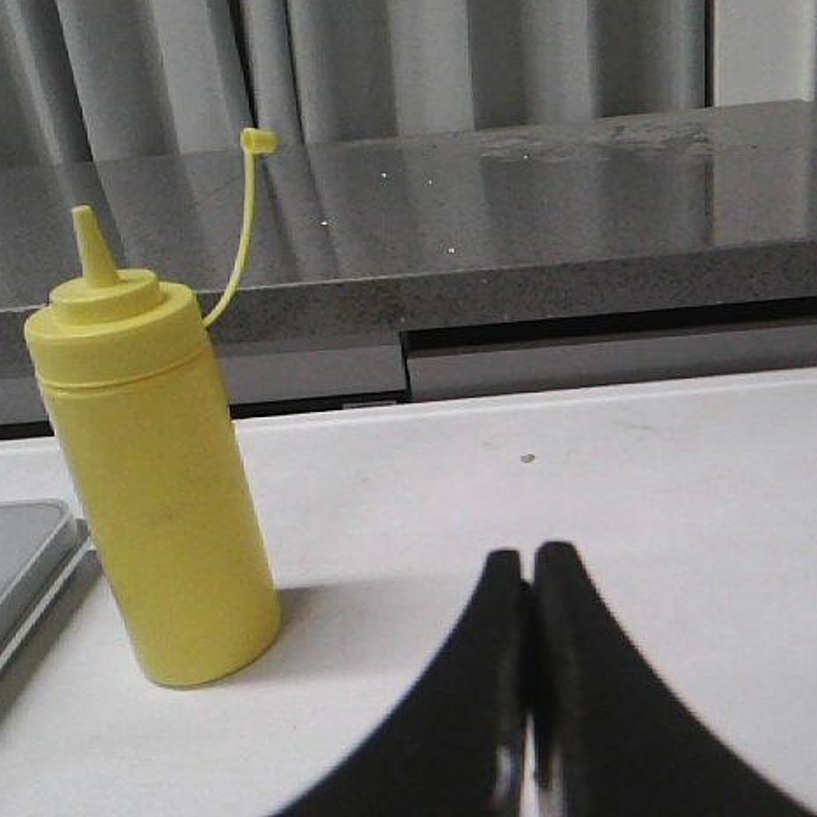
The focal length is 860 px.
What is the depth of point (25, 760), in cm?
34.3
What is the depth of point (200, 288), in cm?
57.5
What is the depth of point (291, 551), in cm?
45.9
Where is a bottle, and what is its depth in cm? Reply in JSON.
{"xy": [120, 348], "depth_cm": 30.8}
